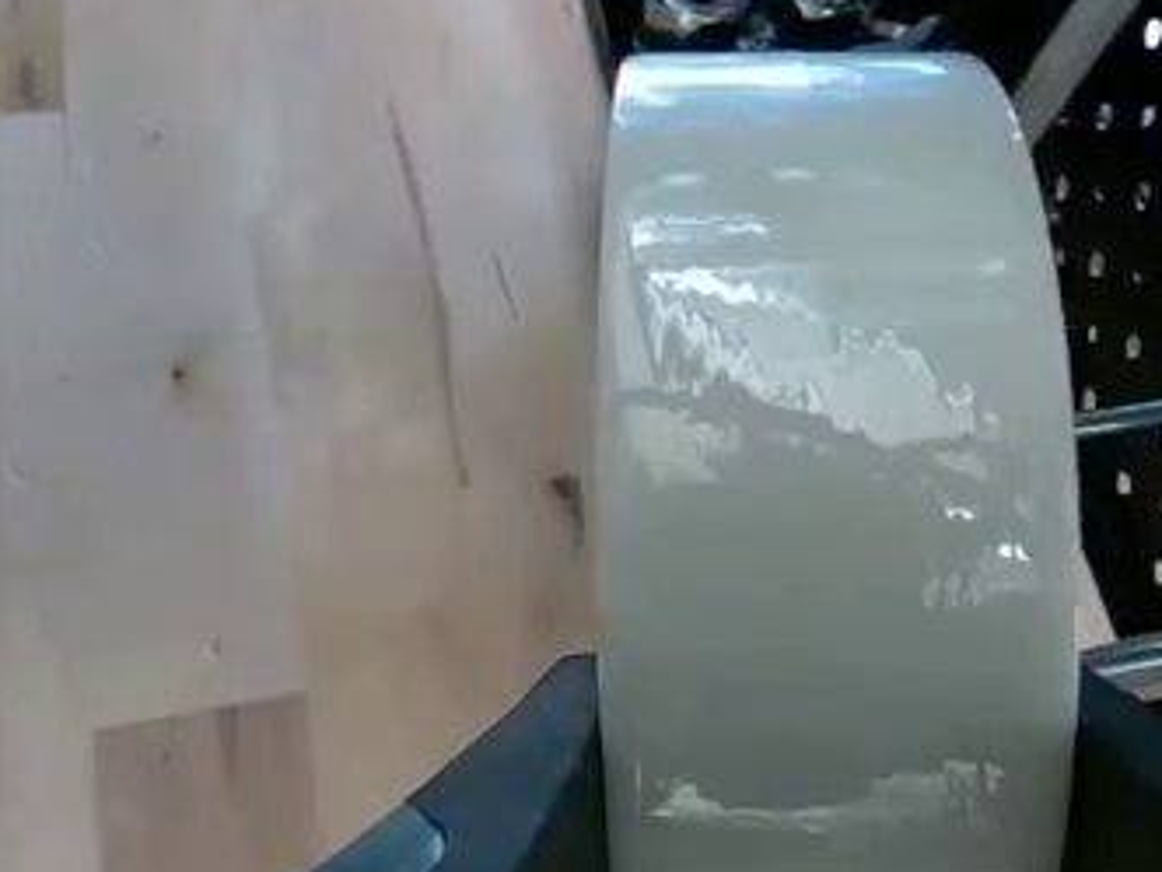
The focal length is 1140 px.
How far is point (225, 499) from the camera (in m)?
0.28
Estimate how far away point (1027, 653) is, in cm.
8.4
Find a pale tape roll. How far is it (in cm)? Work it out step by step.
Position in the image: (838, 544)
Edges: (600, 553), (1079, 553)
Apparent span = 1079 - 600 = 479 px
True span ≈ 3.6 cm
Depth = focal length * true span / apparent span = 1140 * 3.6 / 479 = 8.6 cm
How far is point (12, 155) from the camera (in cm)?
30.7
